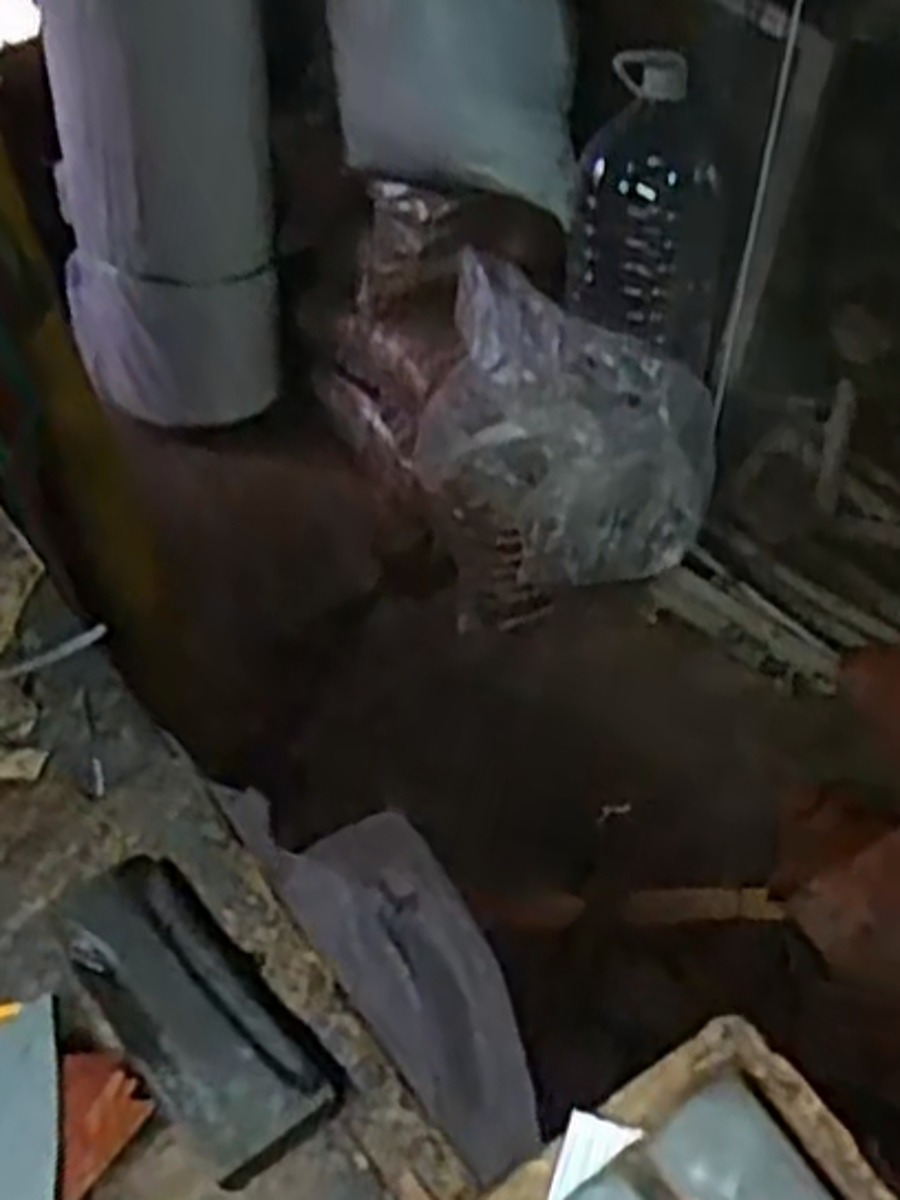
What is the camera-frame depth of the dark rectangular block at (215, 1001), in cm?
54.0
